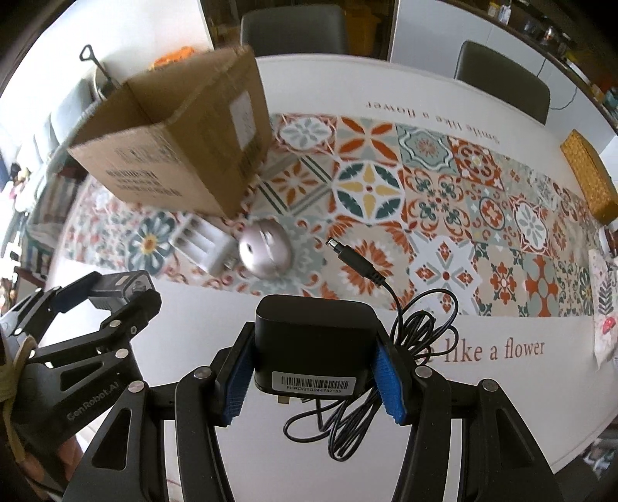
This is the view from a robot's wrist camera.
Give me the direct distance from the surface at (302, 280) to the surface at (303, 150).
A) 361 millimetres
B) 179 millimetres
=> B) 179 millimetres
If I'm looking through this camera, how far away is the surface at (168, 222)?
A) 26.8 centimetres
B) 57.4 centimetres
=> A) 26.8 centimetres
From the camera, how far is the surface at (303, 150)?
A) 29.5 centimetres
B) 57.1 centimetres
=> A) 29.5 centimetres
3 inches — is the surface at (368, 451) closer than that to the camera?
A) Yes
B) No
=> B) No
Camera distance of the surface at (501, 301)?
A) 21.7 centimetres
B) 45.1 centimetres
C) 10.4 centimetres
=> A) 21.7 centimetres
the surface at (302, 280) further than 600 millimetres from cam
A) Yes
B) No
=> B) No
